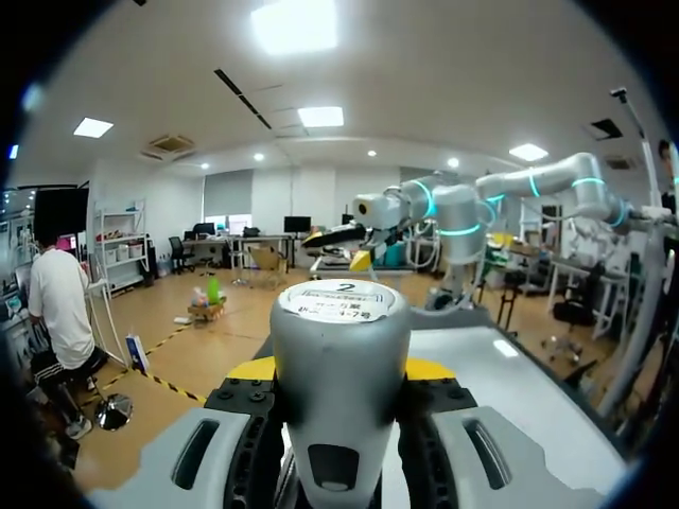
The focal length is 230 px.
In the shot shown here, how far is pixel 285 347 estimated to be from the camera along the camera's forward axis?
2.61 inches

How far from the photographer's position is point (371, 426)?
0.068 metres

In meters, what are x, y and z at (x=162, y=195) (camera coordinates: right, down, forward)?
(-4.080, -1.501, 3.638)

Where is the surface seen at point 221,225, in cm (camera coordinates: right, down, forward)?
(-313.4, -94.3, 502.8)

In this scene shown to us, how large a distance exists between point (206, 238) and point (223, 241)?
544 mm

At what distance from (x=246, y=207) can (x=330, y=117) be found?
3248 millimetres

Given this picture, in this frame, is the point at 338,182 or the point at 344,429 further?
the point at 338,182

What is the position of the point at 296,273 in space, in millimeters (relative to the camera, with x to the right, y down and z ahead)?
(-1017, 221, 4641)

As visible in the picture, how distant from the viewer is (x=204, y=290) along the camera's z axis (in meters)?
3.206

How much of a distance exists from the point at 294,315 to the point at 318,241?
1.367ft

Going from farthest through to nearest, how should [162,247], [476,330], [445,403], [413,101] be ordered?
1. [162,247]
2. [413,101]
3. [476,330]
4. [445,403]

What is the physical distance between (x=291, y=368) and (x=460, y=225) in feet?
1.584

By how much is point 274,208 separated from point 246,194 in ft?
2.708

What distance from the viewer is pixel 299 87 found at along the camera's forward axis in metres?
1.941

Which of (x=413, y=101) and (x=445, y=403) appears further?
(x=413, y=101)

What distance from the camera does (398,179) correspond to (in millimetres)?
4972

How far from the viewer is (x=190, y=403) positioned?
3.152 feet

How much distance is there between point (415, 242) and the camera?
4.643 meters

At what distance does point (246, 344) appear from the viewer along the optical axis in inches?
71.77

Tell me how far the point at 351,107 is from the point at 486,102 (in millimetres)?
1765

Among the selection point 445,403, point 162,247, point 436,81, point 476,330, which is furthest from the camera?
point 162,247

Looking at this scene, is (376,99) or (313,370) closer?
(313,370)

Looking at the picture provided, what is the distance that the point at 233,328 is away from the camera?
2.098m
